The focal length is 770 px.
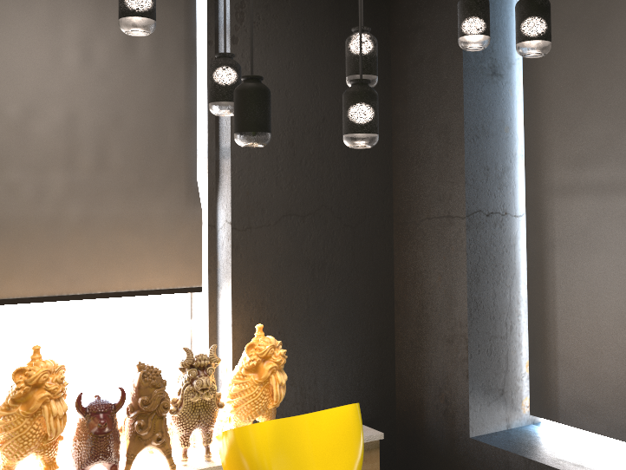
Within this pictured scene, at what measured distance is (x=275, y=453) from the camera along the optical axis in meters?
3.17

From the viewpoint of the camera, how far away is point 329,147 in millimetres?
4578

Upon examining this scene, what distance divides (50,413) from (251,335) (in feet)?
4.22

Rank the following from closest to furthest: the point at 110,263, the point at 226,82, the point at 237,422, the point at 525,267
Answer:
the point at 226,82 → the point at 237,422 → the point at 110,263 → the point at 525,267

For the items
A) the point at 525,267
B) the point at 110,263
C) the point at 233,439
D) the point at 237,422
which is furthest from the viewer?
the point at 525,267

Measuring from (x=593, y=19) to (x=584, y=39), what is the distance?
11 centimetres

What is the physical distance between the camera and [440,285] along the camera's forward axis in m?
4.44

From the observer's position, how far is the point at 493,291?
4.34 metres

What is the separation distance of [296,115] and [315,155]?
0.26 metres

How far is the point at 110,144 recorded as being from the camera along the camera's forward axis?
4148 millimetres

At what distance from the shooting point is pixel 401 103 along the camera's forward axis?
15.5 ft

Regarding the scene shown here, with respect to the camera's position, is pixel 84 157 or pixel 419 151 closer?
pixel 84 157

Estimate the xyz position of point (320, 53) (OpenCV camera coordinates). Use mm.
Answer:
(44, -1089, 4539)

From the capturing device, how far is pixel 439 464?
4.50 metres

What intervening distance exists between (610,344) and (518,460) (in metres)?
0.76

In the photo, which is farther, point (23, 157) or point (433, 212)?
point (433, 212)

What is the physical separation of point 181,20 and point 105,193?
1.08 m

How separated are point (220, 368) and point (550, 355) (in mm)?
1854

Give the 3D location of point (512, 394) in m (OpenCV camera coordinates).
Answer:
(1.15, 0.91, 4.42)

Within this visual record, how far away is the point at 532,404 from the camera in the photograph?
442 cm

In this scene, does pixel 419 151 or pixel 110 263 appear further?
pixel 419 151

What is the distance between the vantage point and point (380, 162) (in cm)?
477

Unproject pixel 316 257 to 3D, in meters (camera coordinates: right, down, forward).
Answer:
(0.02, 0.13, 4.54)
